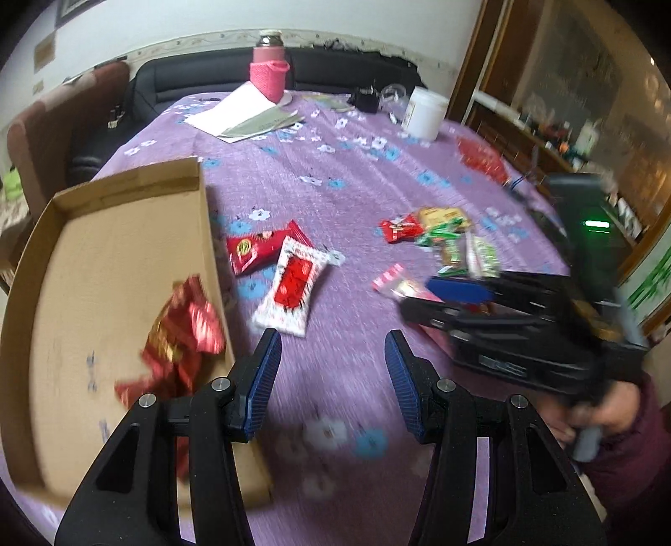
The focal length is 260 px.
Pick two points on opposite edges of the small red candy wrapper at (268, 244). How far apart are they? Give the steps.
Real span ≈ 6.6 cm
Edges: (229, 257), (304, 234)
Span in the image = sqrt((304 - 229)^2 + (257 - 234)^2) = 78 px
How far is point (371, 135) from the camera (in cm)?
39.0
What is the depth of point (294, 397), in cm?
14.9
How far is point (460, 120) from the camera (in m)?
1.40
